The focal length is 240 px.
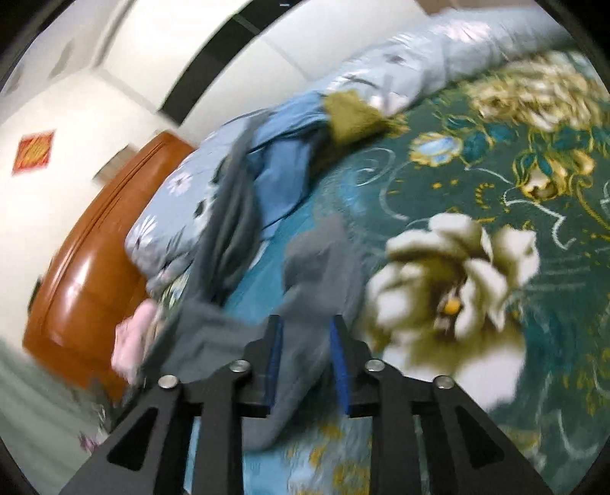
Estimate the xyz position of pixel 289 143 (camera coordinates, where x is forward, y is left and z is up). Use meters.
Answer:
(0.375, 0.026, 0.208)

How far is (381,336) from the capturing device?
0.17 meters

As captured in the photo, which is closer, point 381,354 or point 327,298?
point 381,354

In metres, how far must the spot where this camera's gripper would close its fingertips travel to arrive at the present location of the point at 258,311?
0.21

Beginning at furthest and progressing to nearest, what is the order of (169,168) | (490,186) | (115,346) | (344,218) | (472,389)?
(169,168) → (115,346) → (344,218) → (490,186) → (472,389)

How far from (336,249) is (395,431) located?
19.8 cm

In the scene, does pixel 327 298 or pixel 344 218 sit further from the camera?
pixel 344 218

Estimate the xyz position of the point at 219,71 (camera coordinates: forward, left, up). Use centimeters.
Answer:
(124.1, 64.3, 144.1)

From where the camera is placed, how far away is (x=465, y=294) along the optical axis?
0.14 metres

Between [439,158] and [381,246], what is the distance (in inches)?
5.25

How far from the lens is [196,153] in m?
1.15

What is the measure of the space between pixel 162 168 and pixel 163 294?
2.941 feet

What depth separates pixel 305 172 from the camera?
1.240ft

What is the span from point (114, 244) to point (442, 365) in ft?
4.35

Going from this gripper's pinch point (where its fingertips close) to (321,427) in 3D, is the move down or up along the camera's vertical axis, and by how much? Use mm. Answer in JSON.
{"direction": "down", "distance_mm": 104}

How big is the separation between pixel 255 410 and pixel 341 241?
0.20m

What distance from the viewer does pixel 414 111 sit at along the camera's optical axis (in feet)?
0.99

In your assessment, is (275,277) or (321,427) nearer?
(321,427)

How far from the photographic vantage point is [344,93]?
1.253 feet

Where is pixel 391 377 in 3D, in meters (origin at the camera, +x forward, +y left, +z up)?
(0.068, -0.030, -0.040)

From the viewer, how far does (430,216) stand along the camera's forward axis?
198 millimetres

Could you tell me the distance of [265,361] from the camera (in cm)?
8.3

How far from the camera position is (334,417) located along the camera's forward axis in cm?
16.0

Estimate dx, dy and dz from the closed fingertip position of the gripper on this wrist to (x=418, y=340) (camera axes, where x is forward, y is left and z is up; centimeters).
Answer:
(2.0, -8.3, -2.2)

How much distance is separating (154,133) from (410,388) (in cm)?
219.6

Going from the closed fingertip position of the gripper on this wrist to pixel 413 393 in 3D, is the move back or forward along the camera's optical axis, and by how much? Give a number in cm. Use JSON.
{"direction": "back", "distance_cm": 6.4}

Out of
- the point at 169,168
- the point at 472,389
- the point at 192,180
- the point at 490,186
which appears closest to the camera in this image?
the point at 472,389
